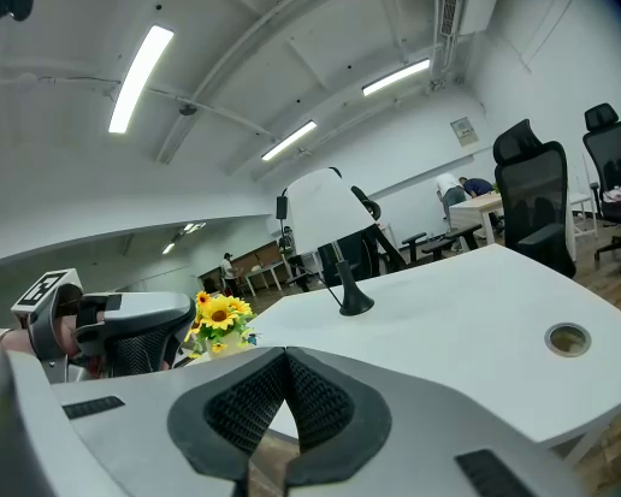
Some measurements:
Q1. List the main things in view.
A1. Lamp, table, flowers, office chairs, grippers, people, ceiling lights

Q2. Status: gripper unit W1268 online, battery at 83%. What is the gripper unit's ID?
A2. W1268

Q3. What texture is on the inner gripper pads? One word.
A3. Mesh

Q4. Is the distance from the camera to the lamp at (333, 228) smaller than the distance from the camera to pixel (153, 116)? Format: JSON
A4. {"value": true}

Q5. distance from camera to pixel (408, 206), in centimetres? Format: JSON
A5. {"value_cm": 383}

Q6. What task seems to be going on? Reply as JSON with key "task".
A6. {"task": "using grippers to handle items on a table"}

